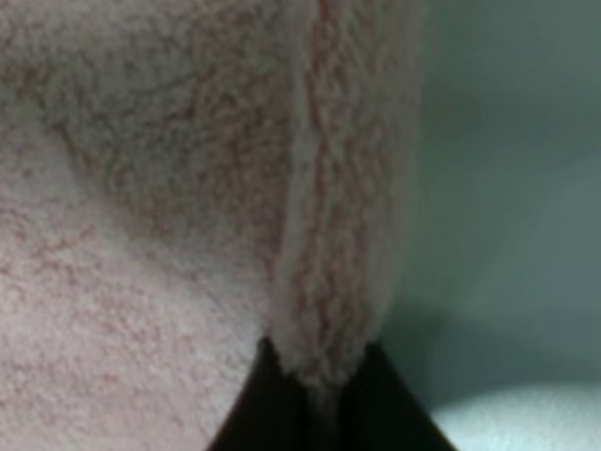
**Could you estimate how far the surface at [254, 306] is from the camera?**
4.4 inches

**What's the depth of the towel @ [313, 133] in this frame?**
4.0 inches

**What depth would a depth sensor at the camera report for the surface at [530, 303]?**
4.2 inches

